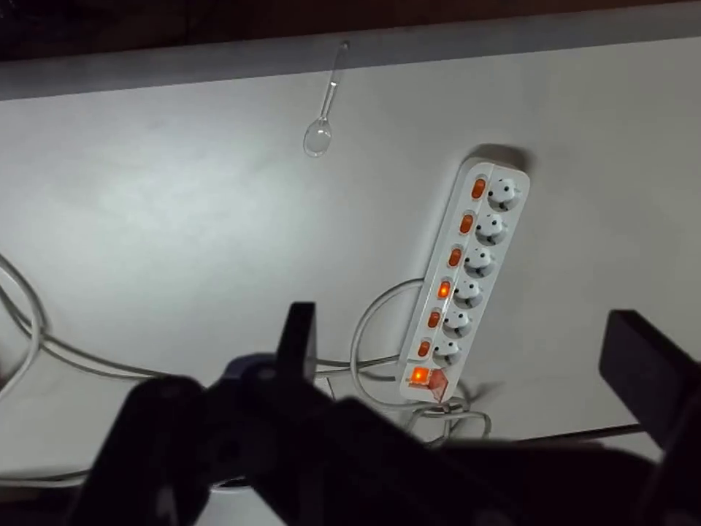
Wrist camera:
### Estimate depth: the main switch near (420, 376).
688 millimeters.

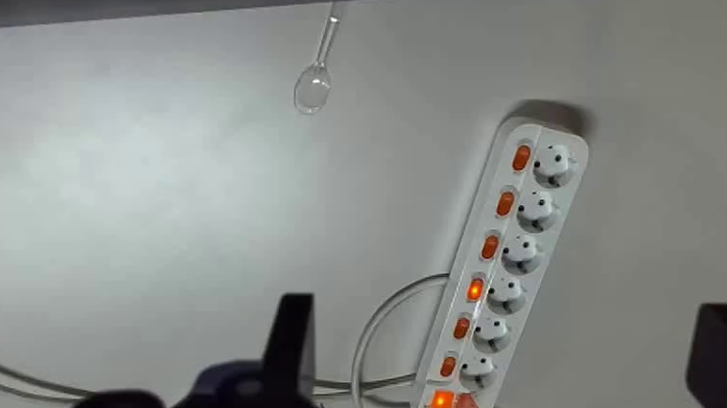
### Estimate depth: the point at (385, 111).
612 millimeters.

